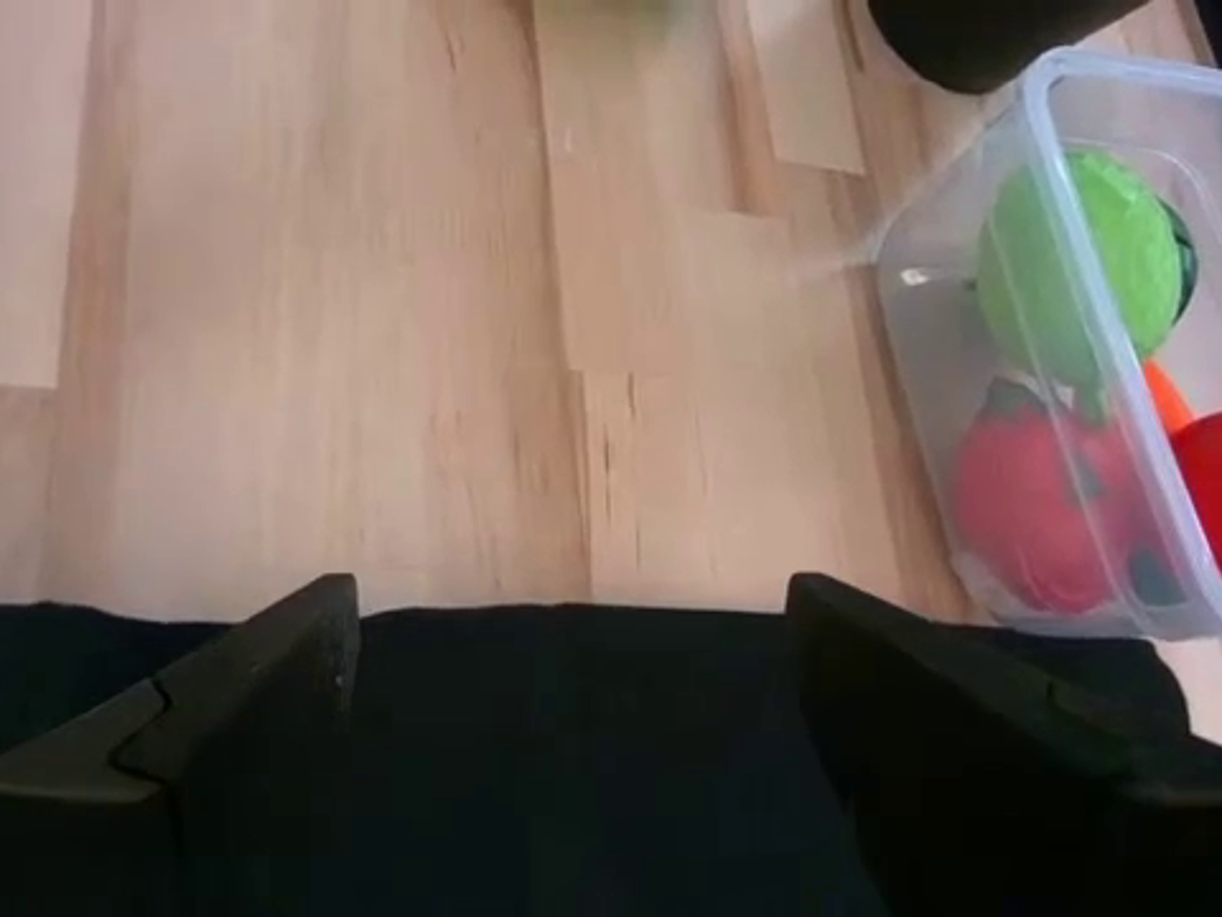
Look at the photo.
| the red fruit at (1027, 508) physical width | 0.06 meters. |
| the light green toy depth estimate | 0.23 meters. |
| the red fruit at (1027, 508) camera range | 0.24 meters. |
